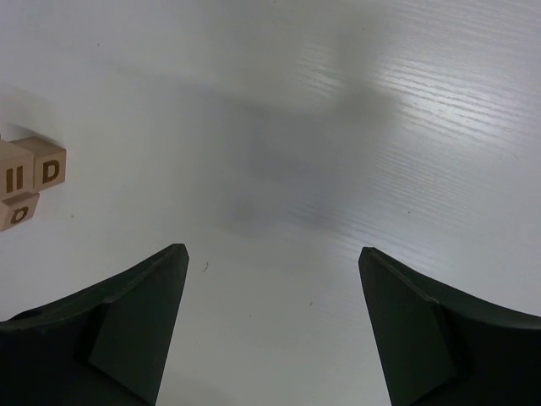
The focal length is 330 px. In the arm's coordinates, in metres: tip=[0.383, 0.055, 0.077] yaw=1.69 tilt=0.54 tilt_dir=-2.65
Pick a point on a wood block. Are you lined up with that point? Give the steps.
Wood block: at (49, 156)
Spot straight below the gripper: (299, 193)
Offset right in the picture ≈ -0.189 m
Offset up in the picture ≈ 0.023 m
Picture right, in the arm's axes = (cos(yaw), sin(yaw)) = (cos(1.69), sin(1.69)) = (-0.119, 0.993)
Picture up, in the arm's axes = (-sin(yaw), cos(yaw)) = (-0.993, -0.119)
Move = offset right × picture right + offset up × picture up = -0.189 × (-0.119, 0.993) + 0.023 × (-0.993, -0.119) = (0.000, -0.190) m
New position = tip + move = (0.383, 0.055) + (0.000, -0.190) = (0.383, -0.135) m
Length of the move = √(0.000² + (-0.190)²) = 0.190 m
Lined up (within 0.02 m)? 0.190 ≥ 0.02, so no
